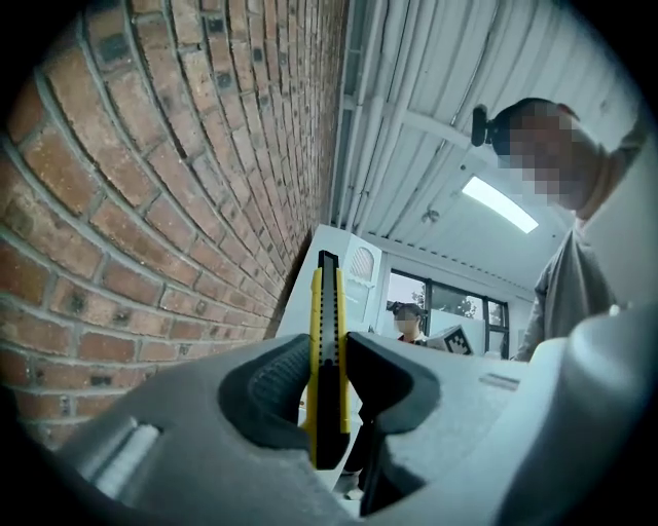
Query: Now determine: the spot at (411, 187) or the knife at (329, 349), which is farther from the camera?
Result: That would be the spot at (411, 187).
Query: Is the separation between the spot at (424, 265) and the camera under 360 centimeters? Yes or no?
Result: Yes
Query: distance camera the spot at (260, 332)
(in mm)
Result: Approximately 726 millimeters.
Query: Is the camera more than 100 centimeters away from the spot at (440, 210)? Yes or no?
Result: Yes
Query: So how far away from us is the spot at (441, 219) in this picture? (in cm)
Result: Approximately 184.7 centimeters.
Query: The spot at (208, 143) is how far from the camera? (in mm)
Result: 200 millimeters, roughly.
